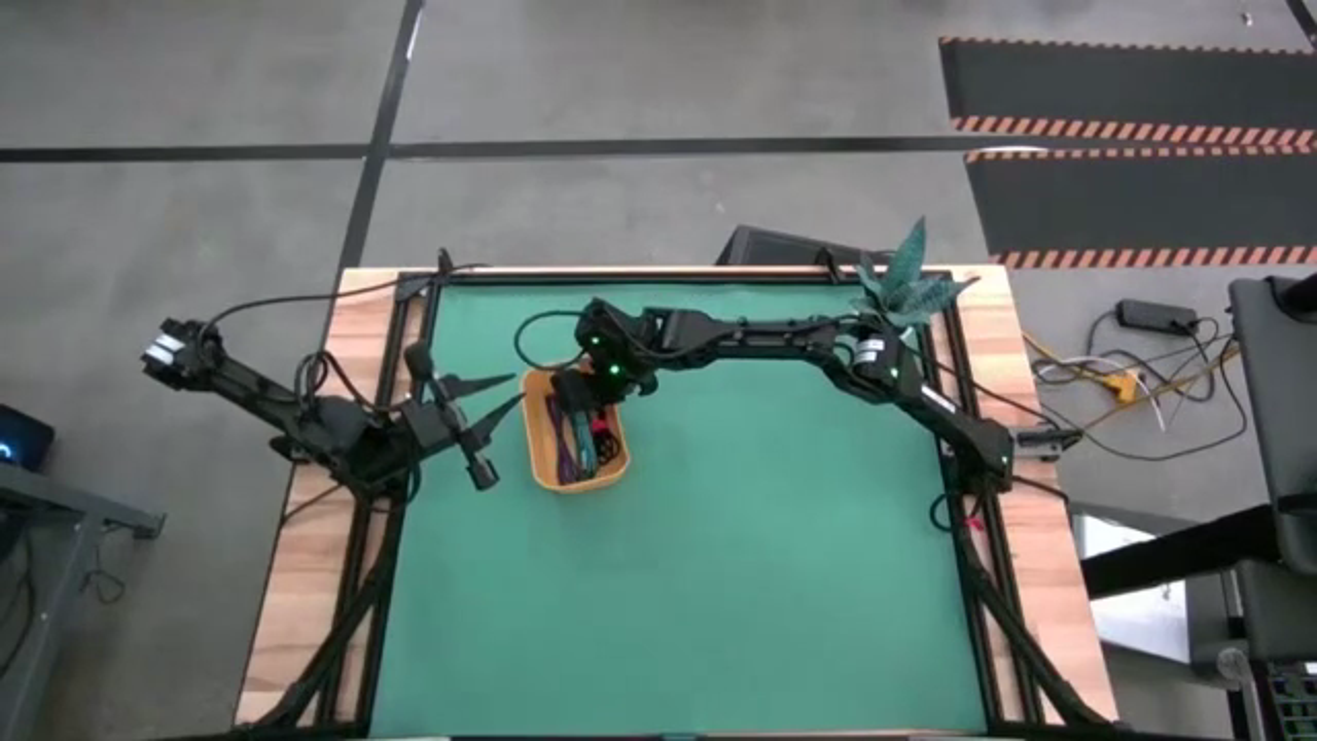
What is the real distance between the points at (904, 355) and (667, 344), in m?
0.29
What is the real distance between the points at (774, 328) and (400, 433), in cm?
45.3
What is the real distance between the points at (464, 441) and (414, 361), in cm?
10.6
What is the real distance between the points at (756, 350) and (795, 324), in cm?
5.7
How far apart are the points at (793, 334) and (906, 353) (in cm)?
14.3
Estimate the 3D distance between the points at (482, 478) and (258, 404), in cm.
28.2
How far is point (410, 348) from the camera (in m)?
0.74
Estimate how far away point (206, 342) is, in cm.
77.9
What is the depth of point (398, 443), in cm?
73.8
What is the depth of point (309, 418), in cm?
68.2
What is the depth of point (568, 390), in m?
0.89
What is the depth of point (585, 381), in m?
0.91
